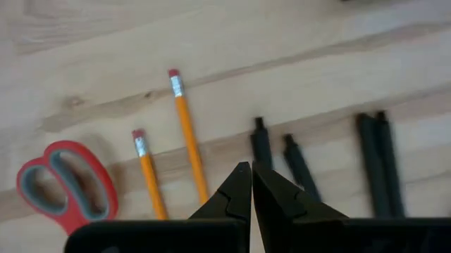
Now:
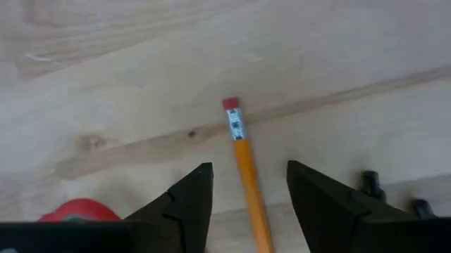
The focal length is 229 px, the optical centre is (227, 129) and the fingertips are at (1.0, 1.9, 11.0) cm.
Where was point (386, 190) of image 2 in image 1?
[271, 129]
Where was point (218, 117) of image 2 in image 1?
[165, 83]
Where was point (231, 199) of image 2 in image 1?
[175, 141]
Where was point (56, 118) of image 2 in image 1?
[46, 84]
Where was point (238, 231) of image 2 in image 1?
[180, 164]
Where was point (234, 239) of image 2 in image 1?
[178, 170]
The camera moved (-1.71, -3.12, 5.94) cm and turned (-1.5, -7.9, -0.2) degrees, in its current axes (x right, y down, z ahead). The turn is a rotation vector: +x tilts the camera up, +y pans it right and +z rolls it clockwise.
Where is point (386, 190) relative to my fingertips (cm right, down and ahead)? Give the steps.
Same point in image 1: (271, 129)
Lens distortion: small
Without the rotation = (271, 129) rotated by (1.5, 7.9, 0.2) degrees = (305, 123)
Shift in x = 305 - 386 = -81 px
Pixels from centre = 305 - 227 = 78 px
Depth = (focal length × move right - pixels from centre × move ahead) / shift = (229 × (-1.71) - 78 × 5.94) / (-81) = (-391.59 - 463.32) / (-81) = -854.91 / (-81) = 10.6 cm
Right of the camera ≈ 7.5 cm
Down from the camera ≈ 2.9 cm
Offset = (right, down, depth) - fingertips = (7.5, 2.9, 10.6) - (1.0, 1.9, 11.0) = (6.5, 1.0, -0.4) cm
Would closing now pinch that exact spot? no
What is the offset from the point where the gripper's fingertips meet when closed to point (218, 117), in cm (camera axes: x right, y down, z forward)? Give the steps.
Same point in image 1: (165, 83)
Lens distortion: small
Without the rotation = (165, 83) rotated by (1.5, 7.9, 0.2) degrees = (198, 78)
Shift in y = 78 - 117 = -39 px
Pixels from centre = 78 - 129 = -51 px
Depth = (focal length × move down - pixels from centre × move ahead) / shift = (229 × (-3.12) - (-51) × 5.94) / (-39) = (-714.48 - (-302.94)) / (-39) = -411.54 / (-39) = 10.6 cm
Right of the camera = (x - centre x) × depth / focal length = (218 - 227) × 10.6 / 229 = -0.4 cm
Down from the camera = (y - centre y) × depth / focal length = (117 - 129) × 10.6 / 229 = -0.6 cm
Offset = (right, down, depth) - fingertips = (-0.4, -0.6, 10.6) - (1.0, 1.9, 11.0) = (-1.4, -2.5, -0.4) cm
Would closing now pinch that exact spot? no
